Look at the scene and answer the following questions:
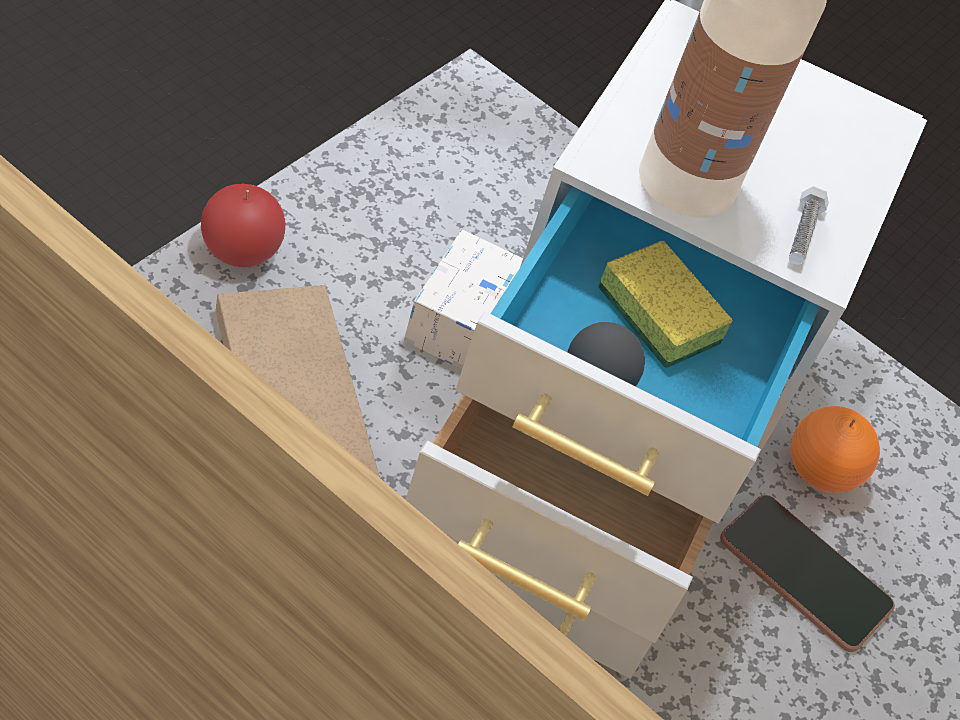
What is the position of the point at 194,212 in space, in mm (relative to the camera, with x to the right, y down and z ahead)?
(-476, -246, 2667)

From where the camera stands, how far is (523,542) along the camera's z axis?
114.8 cm

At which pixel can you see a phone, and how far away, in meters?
(808, 572), 1.346 meters

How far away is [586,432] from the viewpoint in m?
1.12

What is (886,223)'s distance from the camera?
2.99 metres

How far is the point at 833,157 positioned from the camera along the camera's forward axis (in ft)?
4.10

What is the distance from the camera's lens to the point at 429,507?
1.17m

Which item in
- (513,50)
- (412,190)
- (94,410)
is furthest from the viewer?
(513,50)

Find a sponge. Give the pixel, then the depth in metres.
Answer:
[664,303], 1.201 metres

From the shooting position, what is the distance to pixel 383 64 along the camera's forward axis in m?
2.98

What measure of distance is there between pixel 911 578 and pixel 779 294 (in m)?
0.29

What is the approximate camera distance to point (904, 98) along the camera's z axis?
323.1 centimetres

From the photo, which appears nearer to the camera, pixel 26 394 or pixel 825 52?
pixel 26 394

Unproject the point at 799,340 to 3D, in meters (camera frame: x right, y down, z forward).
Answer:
(0.231, -0.014, 1.159)

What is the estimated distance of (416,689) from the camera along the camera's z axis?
71.5cm

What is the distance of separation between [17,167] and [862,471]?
173.4 cm

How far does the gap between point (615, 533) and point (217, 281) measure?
443 mm

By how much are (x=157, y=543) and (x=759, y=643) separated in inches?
25.16

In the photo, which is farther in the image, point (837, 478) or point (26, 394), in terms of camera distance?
point (837, 478)
